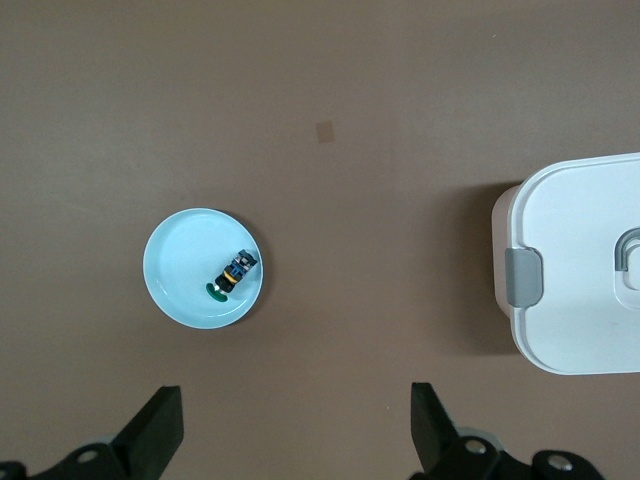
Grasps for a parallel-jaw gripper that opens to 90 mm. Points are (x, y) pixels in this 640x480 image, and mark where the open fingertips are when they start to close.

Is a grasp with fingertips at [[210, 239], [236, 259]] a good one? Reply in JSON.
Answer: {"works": false, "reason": "finger_hits_object"}

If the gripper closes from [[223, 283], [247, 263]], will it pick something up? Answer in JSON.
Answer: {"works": false, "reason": "too_narrow"}

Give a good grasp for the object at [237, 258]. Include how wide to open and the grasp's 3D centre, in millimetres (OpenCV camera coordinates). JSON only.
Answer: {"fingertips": [[222, 262], [247, 283]], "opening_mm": 49, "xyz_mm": [-132, 44, 585]}

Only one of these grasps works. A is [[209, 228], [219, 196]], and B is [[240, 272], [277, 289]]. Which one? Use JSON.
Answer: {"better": "A", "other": "blocked"}

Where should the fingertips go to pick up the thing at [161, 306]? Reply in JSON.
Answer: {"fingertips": [[227, 305], [238, 324]]}

